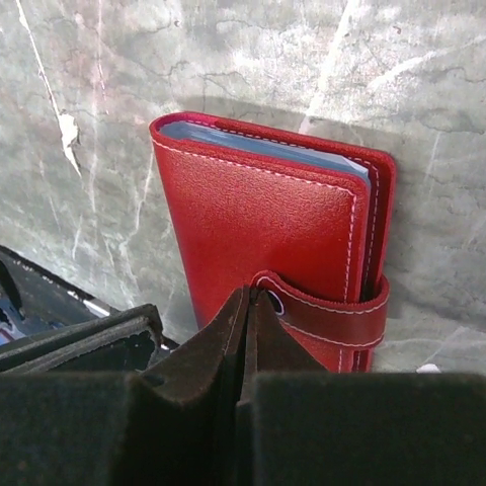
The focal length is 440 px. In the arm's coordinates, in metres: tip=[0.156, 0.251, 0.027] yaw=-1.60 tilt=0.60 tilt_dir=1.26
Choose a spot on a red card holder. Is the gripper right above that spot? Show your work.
Red card holder: pixel (282, 220)
Where the gripper would land: (284, 260)
Gap right in the image ≈ 0.009 m
Gap up in the image ≈ 0.034 m
Image right, in the arm's axes = (cos(yaw), sin(yaw)) = (cos(-1.60), sin(-1.60)) = (-0.029, -1.000)
Image up, in the arm's axes = (-sin(yaw), cos(yaw)) = (1.000, -0.029)
Move = gap right · image right + gap up · image up = 0.009 · (-0.029, -1.000) + 0.034 · (1.000, -0.029) = (0.034, -0.010) m
Goal = tip + move = (0.156, 0.251) + (0.034, -0.010) = (0.190, 0.241) m
Length of the move = √(0.034² + (-0.010)²) = 0.035 m
Lined up (within 0.02 m)? 0.035 ≥ 0.02, so no
